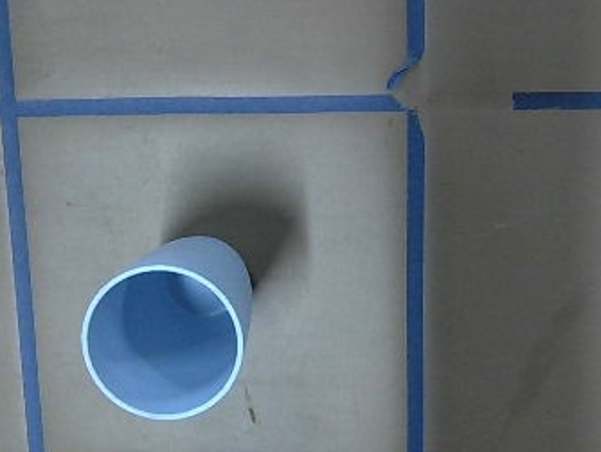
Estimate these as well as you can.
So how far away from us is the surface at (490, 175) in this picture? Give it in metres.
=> Around 0.482 metres
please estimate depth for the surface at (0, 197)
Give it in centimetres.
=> Around 51.2 centimetres
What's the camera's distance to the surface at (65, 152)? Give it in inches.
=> Around 19.7 inches
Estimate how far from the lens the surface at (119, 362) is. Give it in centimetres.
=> Around 44.3 centimetres
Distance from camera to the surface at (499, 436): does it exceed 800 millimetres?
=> No
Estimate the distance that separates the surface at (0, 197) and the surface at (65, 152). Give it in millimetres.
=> Around 50 millimetres
